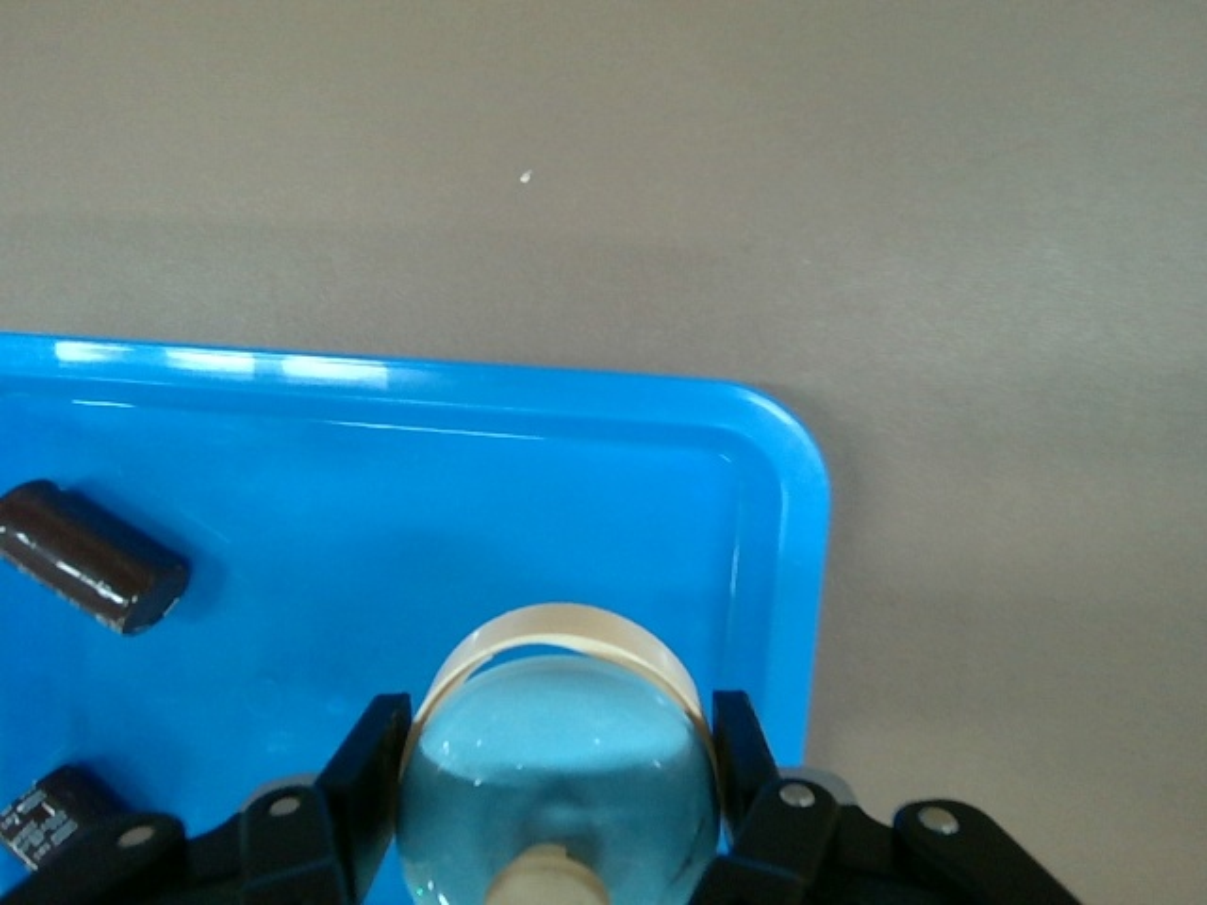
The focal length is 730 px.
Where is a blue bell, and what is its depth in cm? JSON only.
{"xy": [561, 783], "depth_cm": 12.0}
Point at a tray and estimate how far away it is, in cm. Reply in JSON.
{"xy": [774, 494], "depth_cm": 22.4}
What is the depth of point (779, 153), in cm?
23.4
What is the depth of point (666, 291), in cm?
24.4
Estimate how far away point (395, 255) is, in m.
0.25
